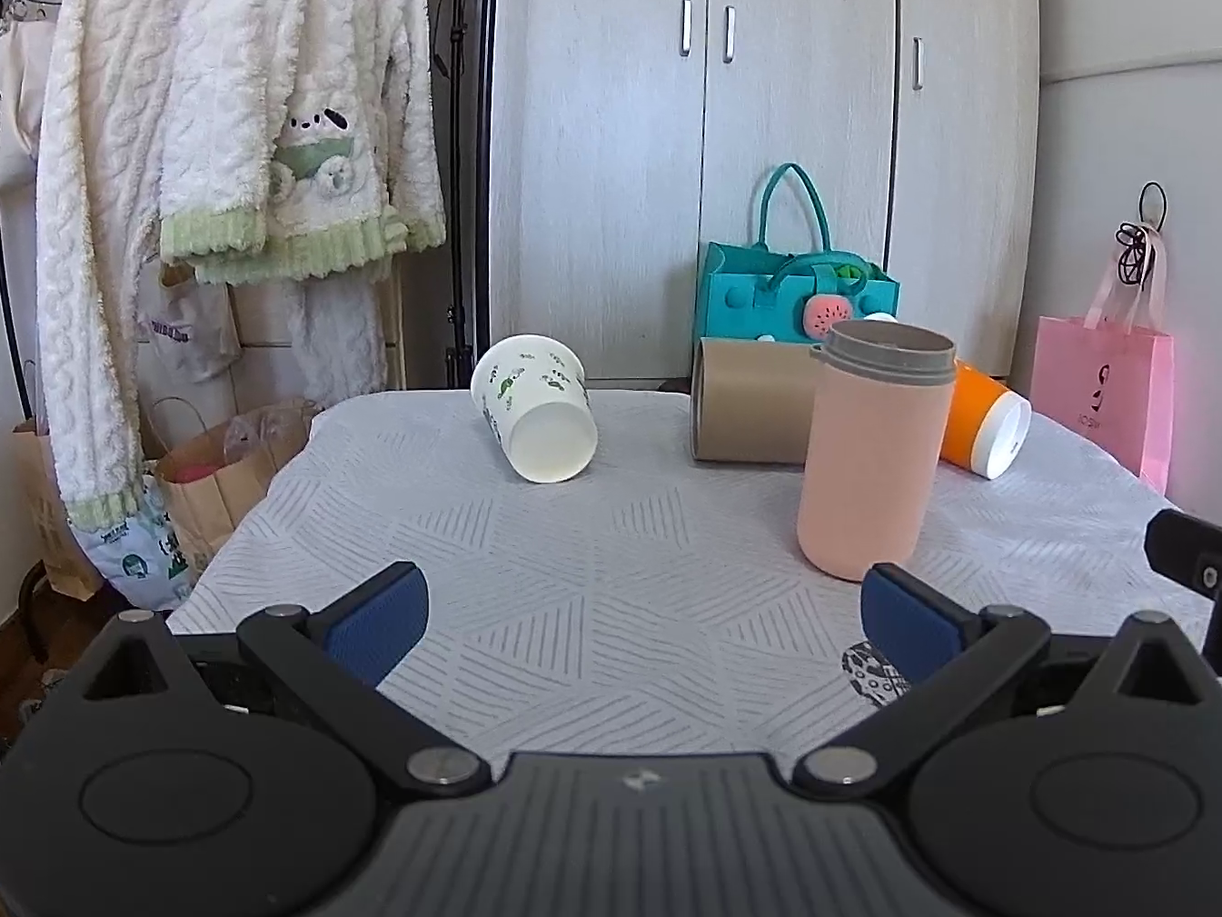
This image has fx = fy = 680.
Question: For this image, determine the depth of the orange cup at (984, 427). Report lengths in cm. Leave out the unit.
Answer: 39.3

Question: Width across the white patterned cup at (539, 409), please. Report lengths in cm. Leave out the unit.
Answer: 6.1

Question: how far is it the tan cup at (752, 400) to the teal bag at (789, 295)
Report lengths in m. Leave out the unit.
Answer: 0.577

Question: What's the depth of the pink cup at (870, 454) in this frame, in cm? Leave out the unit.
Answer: 27.2

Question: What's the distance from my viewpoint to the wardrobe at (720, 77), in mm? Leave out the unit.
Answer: 997

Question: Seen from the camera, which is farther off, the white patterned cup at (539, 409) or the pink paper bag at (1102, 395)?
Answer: pink paper bag

